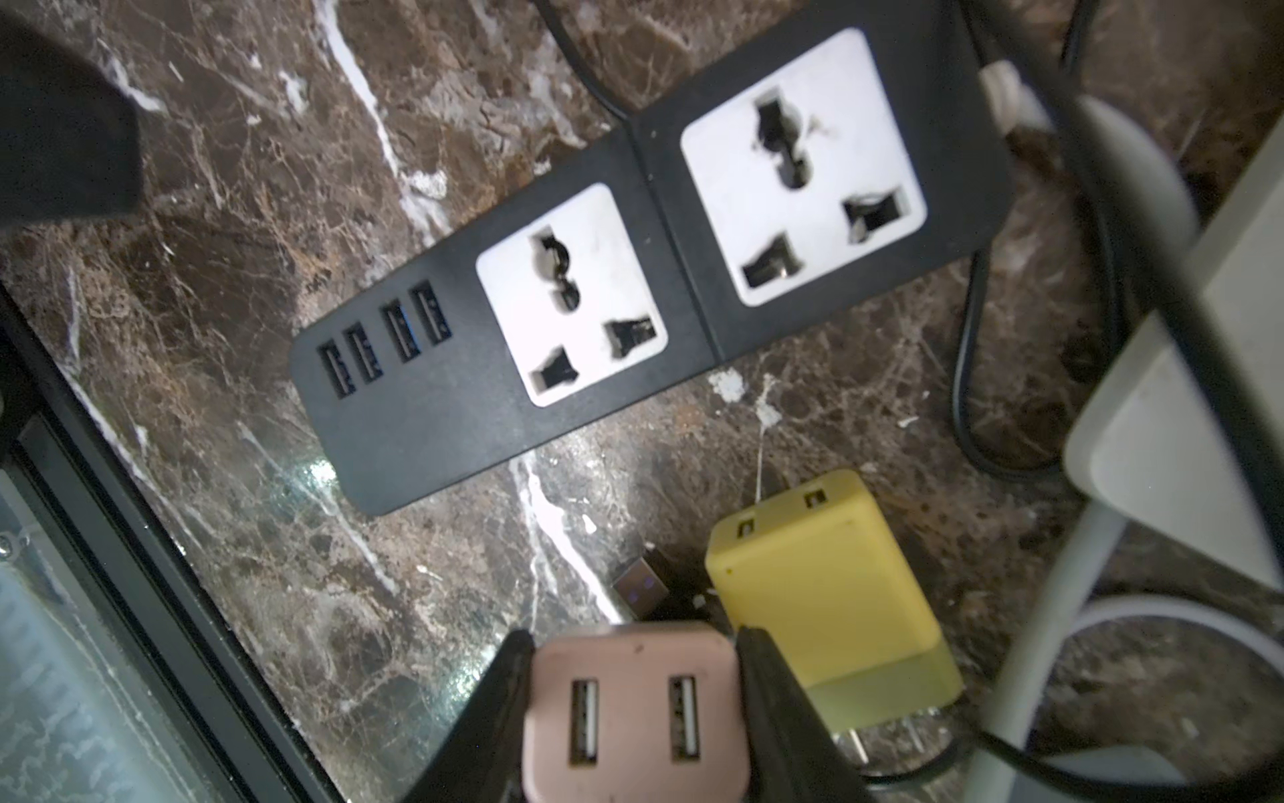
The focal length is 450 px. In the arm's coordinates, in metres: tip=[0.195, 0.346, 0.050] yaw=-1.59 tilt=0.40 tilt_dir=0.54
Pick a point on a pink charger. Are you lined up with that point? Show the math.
Pink charger: at (629, 717)
Where the gripper would land: (641, 657)
Gap right in the image ≈ 0.002 m
Gap up in the image ≈ 0.004 m
Image right, in the arm's axes = (cos(yaw), sin(yaw)) = (cos(-1.59), sin(-1.59)) = (-0.019, -1.000)
Image up, in the arm's axes = (-sin(yaw), cos(yaw)) = (1.000, -0.019)
Move = gap right × image right + gap up × image up = 0.002 × (-0.019, -1.000) + 0.004 × (1.000, -0.019) = (0.004, -0.002) m
New position = tip + move = (0.195, 0.346) + (0.004, -0.002) = (0.199, 0.344) m
Distance to move = √(0.004² + (-0.002)²) = 0.004 m
Lined up (within 0.02 m)? 0.004 < 0.02, so yes
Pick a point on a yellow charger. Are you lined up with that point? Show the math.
Yellow charger: at (820, 577)
Where the gripper would land: (641, 657)
Gap right in the image ≈ 0.037 m
Gap up in the image ≈ 0.015 m
Image right, in the arm's axes = (cos(yaw), sin(yaw)) = (cos(-1.59), sin(-1.59)) = (-0.019, -1.000)
Image up, in the arm's axes = (-sin(yaw), cos(yaw)) = (1.000, -0.019)
Move = gap right × image right + gap up × image up = 0.037 × (-0.019, -1.000) + 0.015 × (1.000, -0.019) = (0.014, -0.037) m
New position = tip + move = (0.195, 0.346) + (0.014, -0.037) = (0.209, 0.309) m
Distance to move = √(0.014² + (-0.037)²) = 0.040 m
Lined up (within 0.02 m)? 0.040 ≥ 0.02, so no
